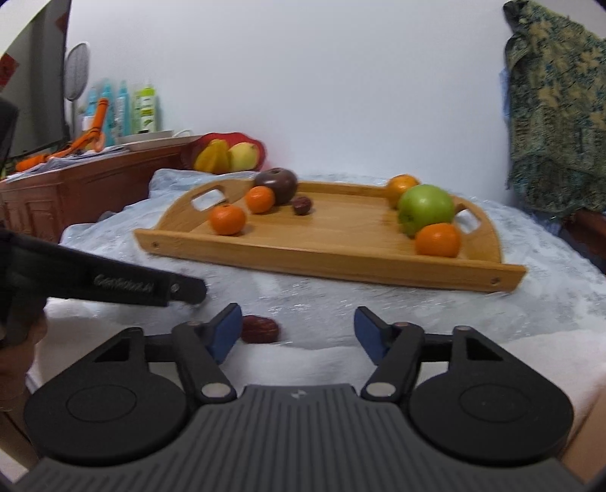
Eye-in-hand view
- What depth would a depth sensor at the camera report for the surface at 368,18? In centimetres, please.
- It's 58.6 cm away.
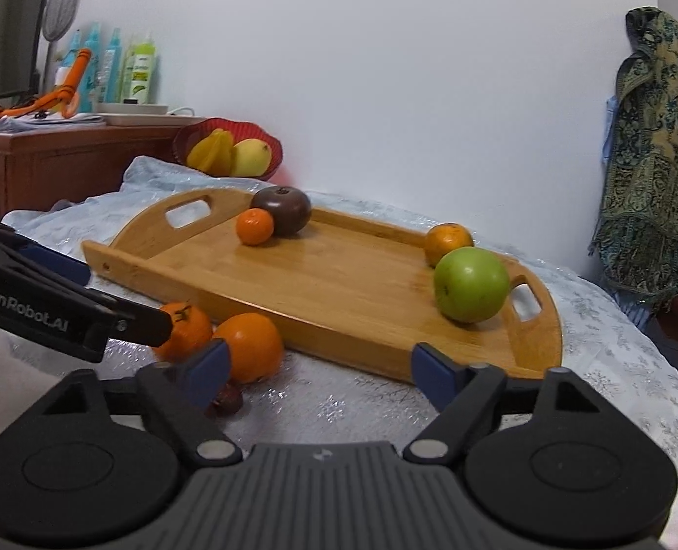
- What depth would a depth sensor at the camera report for the surface at 58,333? In centimetres, please.
- It's 9.8 cm away.
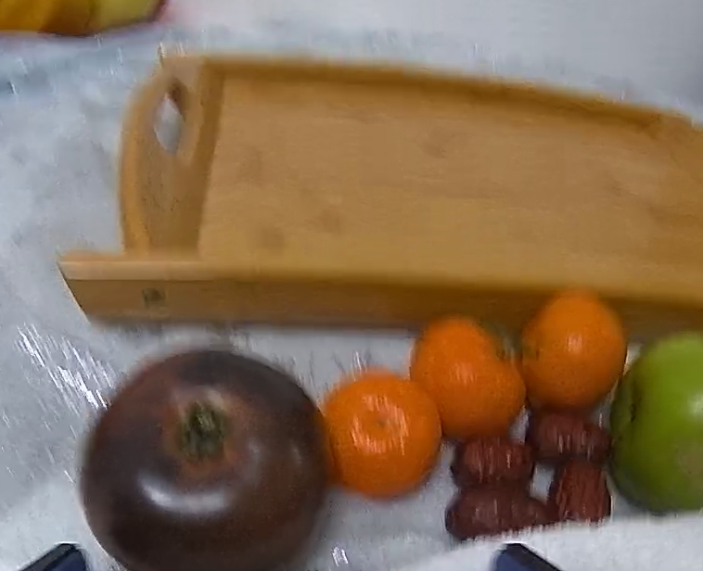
- What depth would a depth sensor at the camera report for the surface at 157,430? In centimetres, please.
- It's 15.5 cm away.
